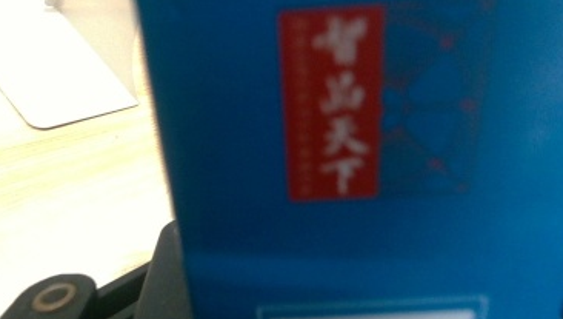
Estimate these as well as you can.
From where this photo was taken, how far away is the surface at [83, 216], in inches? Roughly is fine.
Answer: Roughly 8 in.
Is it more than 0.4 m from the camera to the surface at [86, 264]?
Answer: No.
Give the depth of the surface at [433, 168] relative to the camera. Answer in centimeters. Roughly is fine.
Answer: 4 cm, roughly.
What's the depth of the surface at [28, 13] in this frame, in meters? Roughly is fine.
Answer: Close to 0.29 m.
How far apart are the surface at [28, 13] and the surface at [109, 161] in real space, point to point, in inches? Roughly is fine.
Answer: Approximately 7 in.
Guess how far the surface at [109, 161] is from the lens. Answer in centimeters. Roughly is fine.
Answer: Close to 24 cm.
